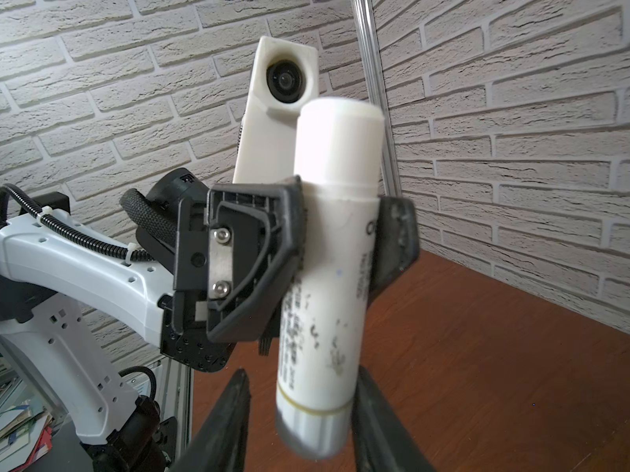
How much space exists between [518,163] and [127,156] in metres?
0.800

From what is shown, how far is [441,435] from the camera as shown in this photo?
391 mm

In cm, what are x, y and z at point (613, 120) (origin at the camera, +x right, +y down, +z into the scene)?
(41.7, -15.2, 39.8)

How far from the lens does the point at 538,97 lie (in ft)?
1.508

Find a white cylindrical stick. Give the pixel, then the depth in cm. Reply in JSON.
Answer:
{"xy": [329, 266], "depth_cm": 6.6}

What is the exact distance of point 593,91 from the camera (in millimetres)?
402

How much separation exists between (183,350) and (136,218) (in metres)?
0.111

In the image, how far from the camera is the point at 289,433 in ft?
0.255

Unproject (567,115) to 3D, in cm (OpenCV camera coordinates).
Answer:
(39.3, -17.6, 43.7)

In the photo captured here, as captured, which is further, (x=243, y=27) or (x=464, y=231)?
(x=464, y=231)

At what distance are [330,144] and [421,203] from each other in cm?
79.9

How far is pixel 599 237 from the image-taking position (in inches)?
18.25

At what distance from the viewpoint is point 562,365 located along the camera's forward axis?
434mm

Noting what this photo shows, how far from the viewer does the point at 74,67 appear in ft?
1.596

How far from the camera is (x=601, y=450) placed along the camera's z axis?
34.1 centimetres

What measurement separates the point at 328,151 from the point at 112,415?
469 mm

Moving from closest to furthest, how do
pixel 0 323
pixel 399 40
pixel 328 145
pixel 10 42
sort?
1. pixel 328 145
2. pixel 0 323
3. pixel 10 42
4. pixel 399 40

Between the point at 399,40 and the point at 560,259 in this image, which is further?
the point at 399,40
